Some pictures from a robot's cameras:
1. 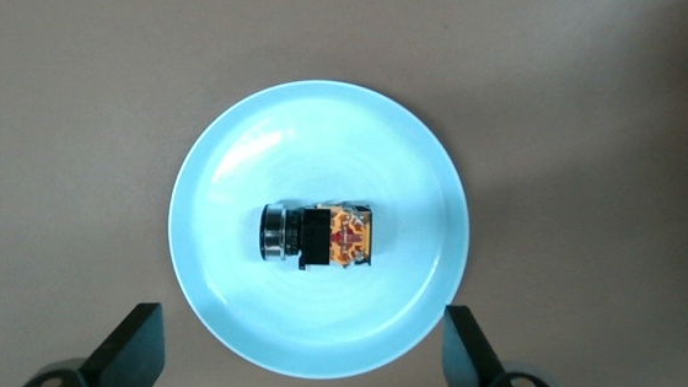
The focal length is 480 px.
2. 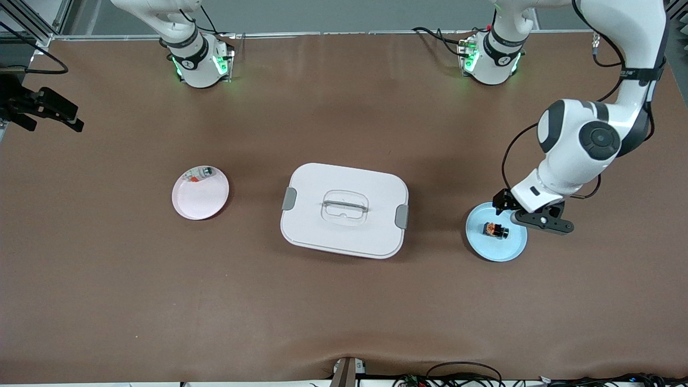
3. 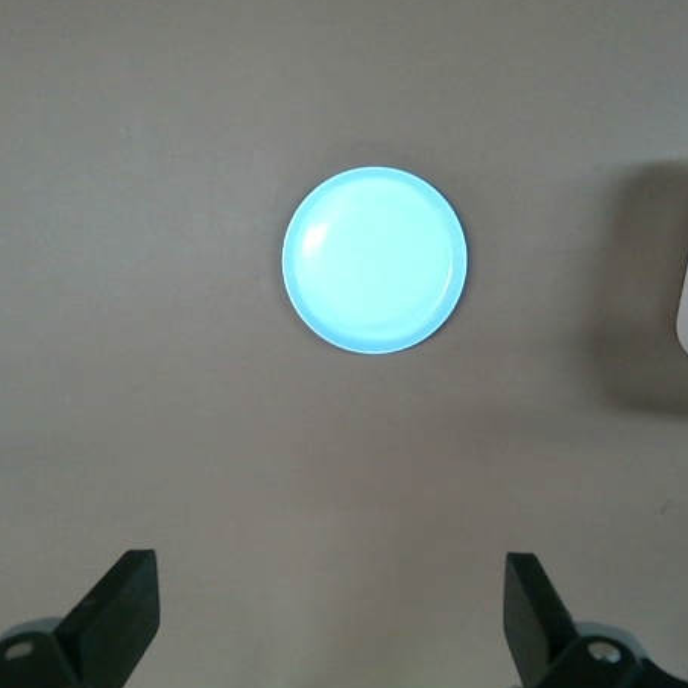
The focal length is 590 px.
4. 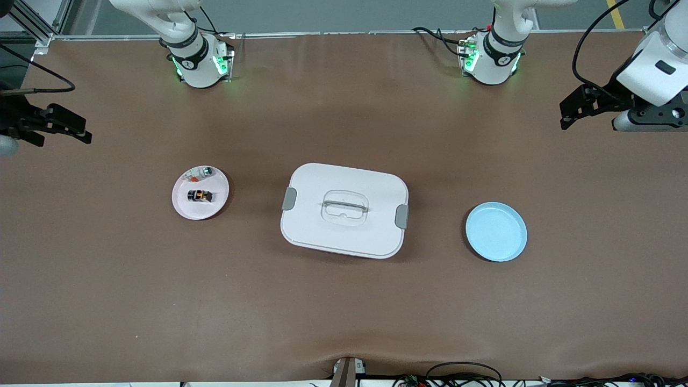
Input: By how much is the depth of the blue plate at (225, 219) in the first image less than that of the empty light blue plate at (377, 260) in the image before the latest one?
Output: 11.7 in
